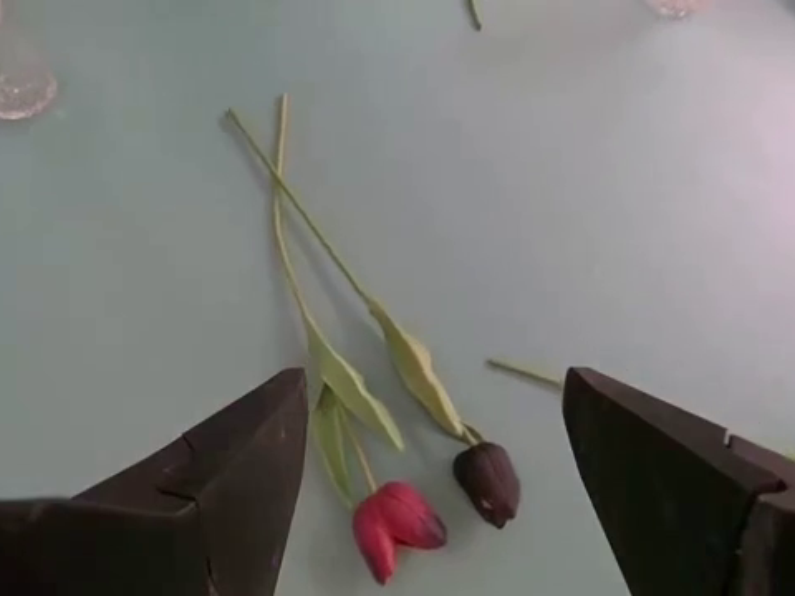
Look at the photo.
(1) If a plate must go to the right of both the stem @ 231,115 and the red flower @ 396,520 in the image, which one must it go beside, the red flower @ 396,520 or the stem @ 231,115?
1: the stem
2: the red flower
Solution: 2
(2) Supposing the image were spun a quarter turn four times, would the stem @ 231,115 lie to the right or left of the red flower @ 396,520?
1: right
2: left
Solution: 2
